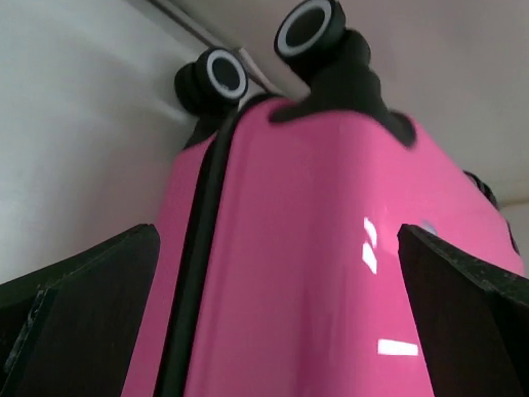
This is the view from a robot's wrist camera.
Would the gripper's straight-line trajectory pass more than 1 cm from the wheels at (x=311, y=27)? Answer in JSON.
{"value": true}
So to get the wheels at (x=311, y=27) to the pink shell at (x=300, y=275), are we moving it closer to the camera or farther from the camera? Answer in JSON.
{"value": "closer"}
In screen terms, is the wheels at (x=311, y=27) up or down from the pink shell at (x=300, y=275)? Answer in JSON.
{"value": "up"}
